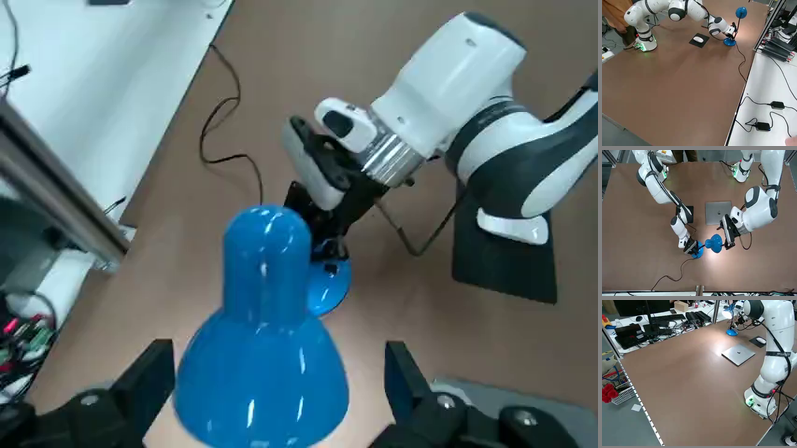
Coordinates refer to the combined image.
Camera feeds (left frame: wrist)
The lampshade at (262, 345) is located 1.4 cm from the end effector's fingertips.
